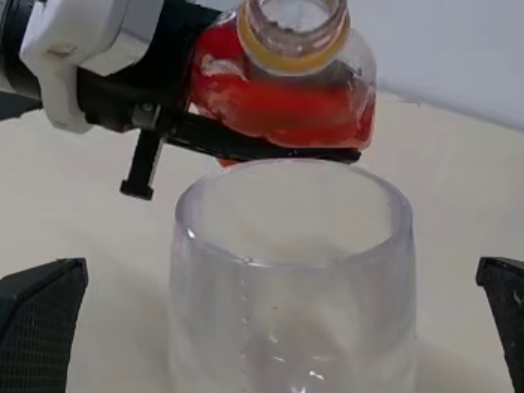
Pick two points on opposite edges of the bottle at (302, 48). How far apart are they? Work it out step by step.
Physical span ≈ 5.9 cm
Opposite edges: (195, 46), (370, 50)
Span in the image = sqrt((370 - 195)^2 + (50 - 46)^2) = 175 px
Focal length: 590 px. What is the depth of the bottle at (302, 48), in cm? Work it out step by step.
Distance = focal length * physical span / span in the image = 590 * 5.9 / 175 = 19.9 cm
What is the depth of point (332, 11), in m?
0.172
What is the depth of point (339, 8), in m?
0.172
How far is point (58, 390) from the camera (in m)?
0.089
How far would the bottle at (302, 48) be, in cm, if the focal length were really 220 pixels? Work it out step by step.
Distance = focal length * physical span / span in the image = 220 * 5.9 / 175 = 7.4 cm
